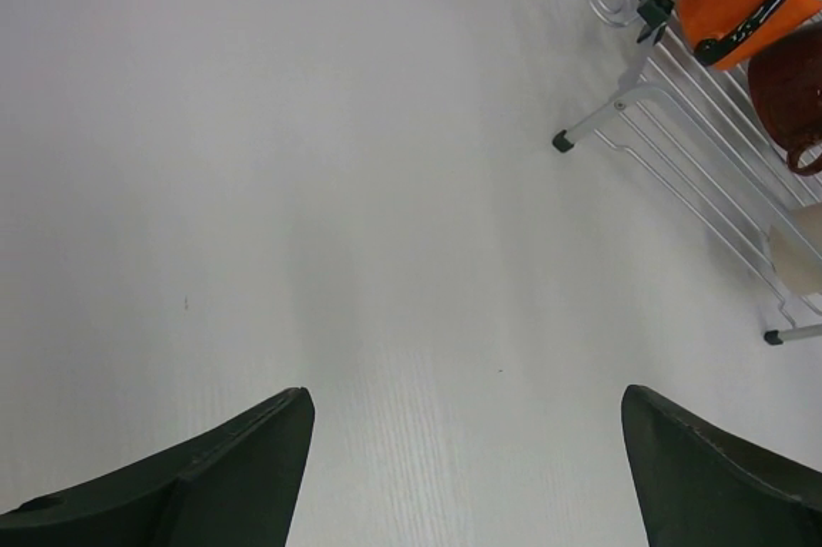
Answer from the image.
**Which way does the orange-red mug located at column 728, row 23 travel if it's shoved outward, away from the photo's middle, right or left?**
right

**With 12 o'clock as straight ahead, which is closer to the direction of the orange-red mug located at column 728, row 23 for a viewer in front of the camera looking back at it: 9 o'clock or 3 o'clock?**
9 o'clock

